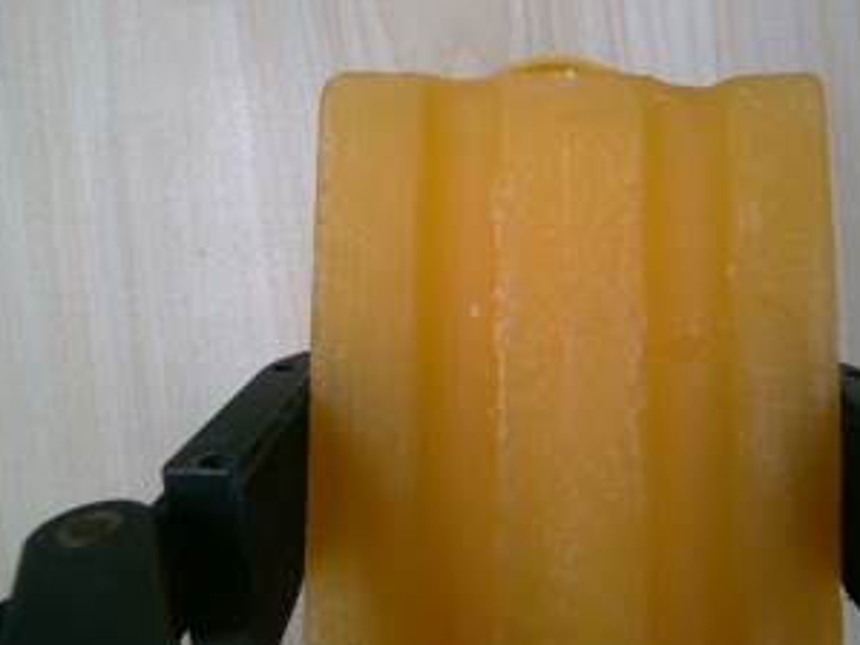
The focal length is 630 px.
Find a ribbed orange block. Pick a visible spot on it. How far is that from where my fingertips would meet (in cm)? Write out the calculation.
Where the fingertips would meet: at (545, 387), depth ≈ 11.2 cm
Ribbed orange block: at (570, 384), depth ≈ 7.6 cm
Forward = object depth - fingertip depth = 7.6 - 11.2 = -3.6 cm
Right of the fingertips ≈ 0.0 cm
Down from the fingertips ≈ -0.3 cm
Straight-line distance = √(forward² + right² + down²) = √((-3.6)² + 0.0² + (-0.3)²) = 3.6 cm
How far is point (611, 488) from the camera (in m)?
0.076
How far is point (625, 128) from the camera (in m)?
0.078
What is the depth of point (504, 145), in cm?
7.9
